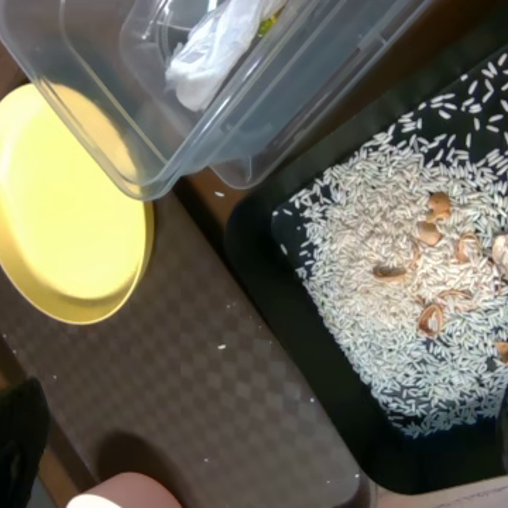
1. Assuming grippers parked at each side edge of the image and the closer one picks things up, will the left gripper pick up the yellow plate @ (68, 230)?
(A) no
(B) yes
(B)
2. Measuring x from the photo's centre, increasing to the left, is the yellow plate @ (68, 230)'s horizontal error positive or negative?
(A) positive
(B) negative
(A)
